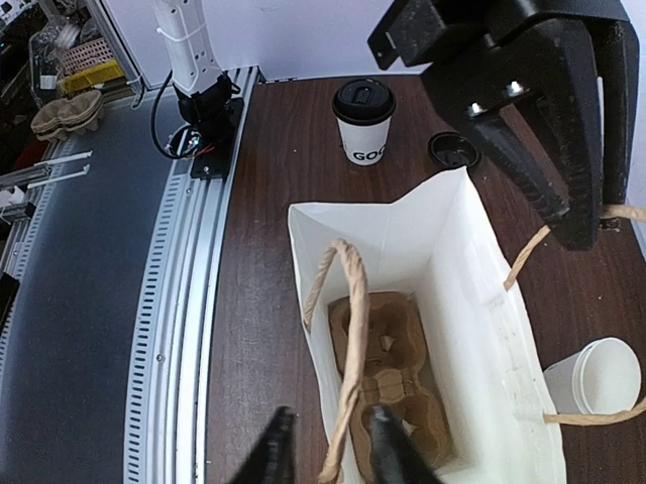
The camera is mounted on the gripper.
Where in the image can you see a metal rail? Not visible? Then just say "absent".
<192, 333>
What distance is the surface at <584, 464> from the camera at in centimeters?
29.7
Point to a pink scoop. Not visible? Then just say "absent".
absent
